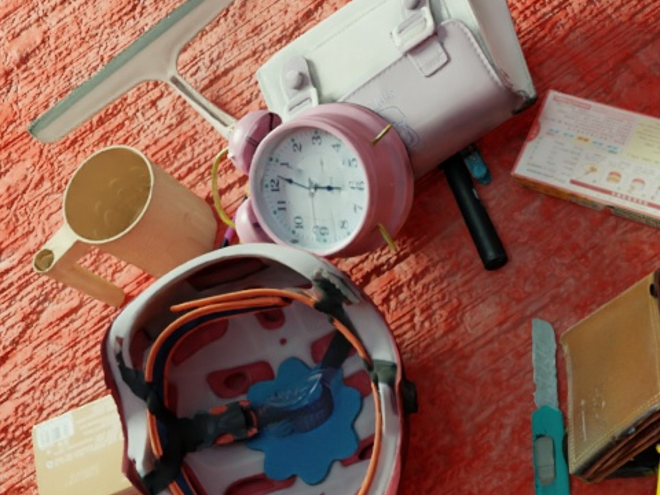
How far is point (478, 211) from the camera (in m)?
0.975
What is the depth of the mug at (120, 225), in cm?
103.4
